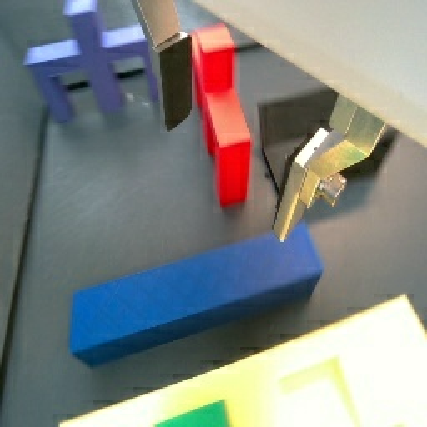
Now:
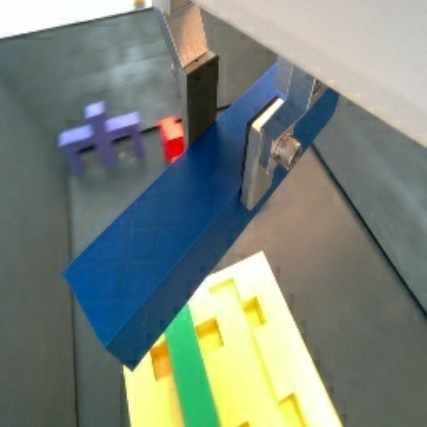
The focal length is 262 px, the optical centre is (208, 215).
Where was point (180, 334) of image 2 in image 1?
out of view
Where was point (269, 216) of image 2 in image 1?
[381, 215]
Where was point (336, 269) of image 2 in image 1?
out of view
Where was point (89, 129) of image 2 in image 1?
[76, 42]
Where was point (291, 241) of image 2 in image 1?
out of view
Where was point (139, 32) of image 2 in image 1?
out of view
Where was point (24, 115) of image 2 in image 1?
out of view
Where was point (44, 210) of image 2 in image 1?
out of view
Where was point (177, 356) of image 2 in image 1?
out of view
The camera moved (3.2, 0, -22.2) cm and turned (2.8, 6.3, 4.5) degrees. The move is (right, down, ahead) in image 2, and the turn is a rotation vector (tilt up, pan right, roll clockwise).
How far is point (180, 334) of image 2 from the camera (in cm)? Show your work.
Same point in image 1: out of view, so can't triangulate
Depth by eye ≈ 32.7 cm
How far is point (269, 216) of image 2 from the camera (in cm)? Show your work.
Same point in image 1: (381, 215)
Lens distortion: small
Corrected for the turn = (381, 215) rotated by (-2.8, -6.3, -4.5) degrees = (342, 216)
Shift in x = 342 − 269 = 73 px
Pixels from centre = 342 − 208 = 134 px
Depth = (focal length × move right − pixels from centre × move ahead) ÷ shift = (262 × 3.2 − 134 × (-22.2)) ÷ 73 = (838.4 − (-2974.8)) ÷ 73 = 3813.2 ÷ 73 = 52.2 cm
